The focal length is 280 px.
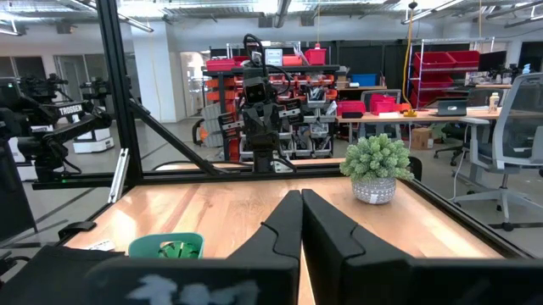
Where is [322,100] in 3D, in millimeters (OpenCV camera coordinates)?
(418, -447, 2294)

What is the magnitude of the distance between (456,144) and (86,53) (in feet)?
19.61

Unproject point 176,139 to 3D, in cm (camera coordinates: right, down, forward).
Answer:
(-26.0, -3.9, 73.9)

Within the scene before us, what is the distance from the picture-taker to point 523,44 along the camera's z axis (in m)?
4.37

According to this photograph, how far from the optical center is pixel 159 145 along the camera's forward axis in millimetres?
3872

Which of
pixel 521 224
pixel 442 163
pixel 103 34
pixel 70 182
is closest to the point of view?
pixel 103 34

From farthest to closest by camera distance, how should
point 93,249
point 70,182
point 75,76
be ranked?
point 75,76, point 70,182, point 93,249

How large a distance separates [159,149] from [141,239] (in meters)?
3.58

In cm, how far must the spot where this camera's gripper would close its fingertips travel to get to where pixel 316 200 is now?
1.8

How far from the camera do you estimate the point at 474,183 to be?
257.1 cm

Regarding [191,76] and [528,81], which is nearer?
[528,81]

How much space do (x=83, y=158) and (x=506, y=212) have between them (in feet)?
15.24

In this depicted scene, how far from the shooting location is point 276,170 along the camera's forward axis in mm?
786

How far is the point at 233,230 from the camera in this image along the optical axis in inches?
20.26

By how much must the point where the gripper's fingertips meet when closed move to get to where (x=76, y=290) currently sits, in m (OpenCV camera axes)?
(-0.267, 0.160, 0.247)

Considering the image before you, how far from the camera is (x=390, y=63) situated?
3.96 metres

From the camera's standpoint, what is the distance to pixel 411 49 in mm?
3958

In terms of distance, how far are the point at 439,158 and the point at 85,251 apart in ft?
13.10

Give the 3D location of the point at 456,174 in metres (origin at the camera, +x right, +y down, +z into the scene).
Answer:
(1.897, 0.209, 2.823)

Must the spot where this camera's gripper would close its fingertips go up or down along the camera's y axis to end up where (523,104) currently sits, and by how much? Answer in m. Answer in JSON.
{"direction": "up", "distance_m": 0.358}

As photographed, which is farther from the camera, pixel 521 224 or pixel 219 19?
pixel 219 19

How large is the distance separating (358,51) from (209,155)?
102.53 inches

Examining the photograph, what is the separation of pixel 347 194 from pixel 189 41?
16.691 feet

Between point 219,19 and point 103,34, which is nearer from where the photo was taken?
point 103,34

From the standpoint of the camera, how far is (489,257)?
411 millimetres

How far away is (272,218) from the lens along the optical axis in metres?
0.08

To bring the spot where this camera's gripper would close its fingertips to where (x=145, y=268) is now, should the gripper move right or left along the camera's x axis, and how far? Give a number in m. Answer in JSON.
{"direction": "left", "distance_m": 0.026}
